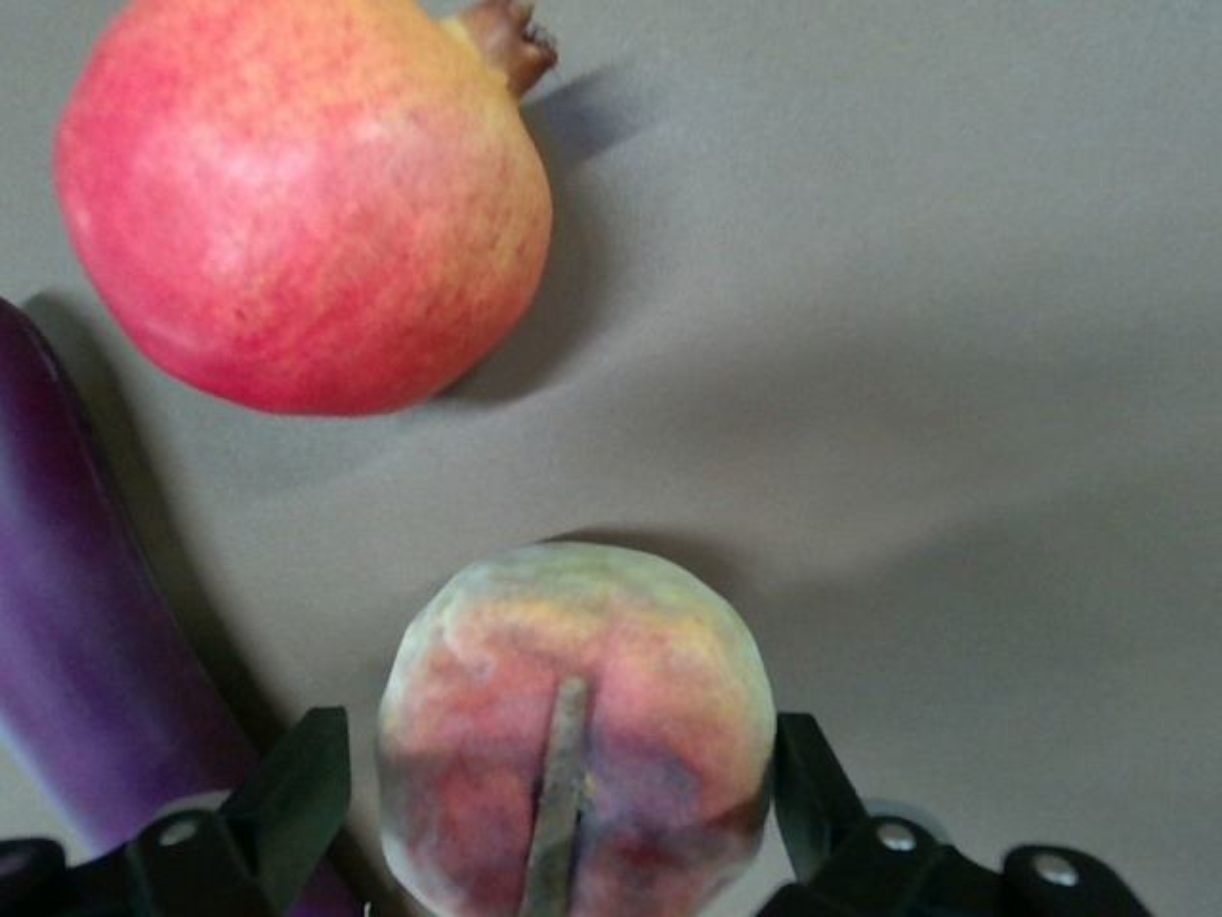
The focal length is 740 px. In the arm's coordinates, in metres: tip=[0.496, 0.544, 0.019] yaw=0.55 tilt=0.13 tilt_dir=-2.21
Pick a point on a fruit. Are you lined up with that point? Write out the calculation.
Fruit: pixel (302, 182)
Spot straight below the gripper: (567, 730)
Offset right in the picture ≈ -0.023 m
Offset up in the picture ≈ 0.107 m
Picture right, in the arm's axes = (cos(yaw), sin(yaw)) = (cos(0.55), sin(0.55)) = (0.853, 0.523)
Picture up, in the arm's axes = (-sin(yaw), cos(yaw)) = (-0.523, 0.853)
Move = offset right · picture right + offset up · picture up = -0.023 · (0.853, 0.523) + 0.107 · (-0.523, 0.853) = (-0.076, 0.079) m
Goal = tip + move = (0.496, 0.544) + (-0.076, 0.079) = (0.420, 0.623) m
Length of the move = √((-0.076)² + 0.079²) = 0.110 m
Lined up (within 0.02 m)? 0.110 ≥ 0.02, so no
